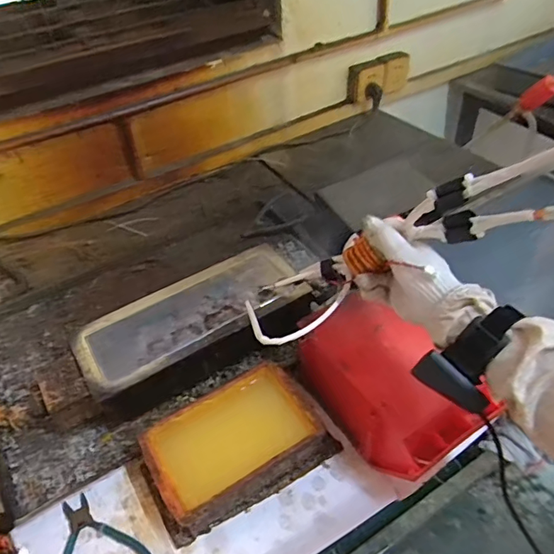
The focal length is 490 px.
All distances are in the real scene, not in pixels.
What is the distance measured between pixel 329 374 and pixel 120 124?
0.756 meters

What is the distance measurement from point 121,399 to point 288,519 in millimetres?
260

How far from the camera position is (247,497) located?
22.87 inches

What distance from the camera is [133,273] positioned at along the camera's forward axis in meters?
0.953

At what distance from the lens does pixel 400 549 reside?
129.9cm

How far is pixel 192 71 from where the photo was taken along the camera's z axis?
3.544 ft

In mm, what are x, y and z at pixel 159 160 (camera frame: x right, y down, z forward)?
(-280, -277, 1159)

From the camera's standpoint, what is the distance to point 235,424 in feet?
2.010

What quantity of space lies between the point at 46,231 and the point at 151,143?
1.003ft

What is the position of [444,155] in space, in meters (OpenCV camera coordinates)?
(0.409, -0.296, 1.183)

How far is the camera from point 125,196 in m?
1.149

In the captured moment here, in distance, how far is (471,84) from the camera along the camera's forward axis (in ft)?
5.046

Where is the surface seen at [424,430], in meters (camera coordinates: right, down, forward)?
(0.170, 0.177, 0.557)

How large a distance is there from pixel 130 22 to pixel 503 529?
5.056 feet

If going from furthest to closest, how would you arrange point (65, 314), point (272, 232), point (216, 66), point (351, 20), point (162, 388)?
point (351, 20), point (216, 66), point (272, 232), point (65, 314), point (162, 388)

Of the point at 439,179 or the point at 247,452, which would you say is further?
the point at 439,179

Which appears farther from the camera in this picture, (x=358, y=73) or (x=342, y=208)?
(x=358, y=73)

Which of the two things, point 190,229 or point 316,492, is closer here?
point 316,492

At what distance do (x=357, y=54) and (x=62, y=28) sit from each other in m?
0.736

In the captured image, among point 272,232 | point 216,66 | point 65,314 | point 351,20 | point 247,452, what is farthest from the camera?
point 351,20

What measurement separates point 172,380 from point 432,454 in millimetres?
347

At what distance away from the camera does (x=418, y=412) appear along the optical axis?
0.558 m

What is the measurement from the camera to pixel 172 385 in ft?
2.205
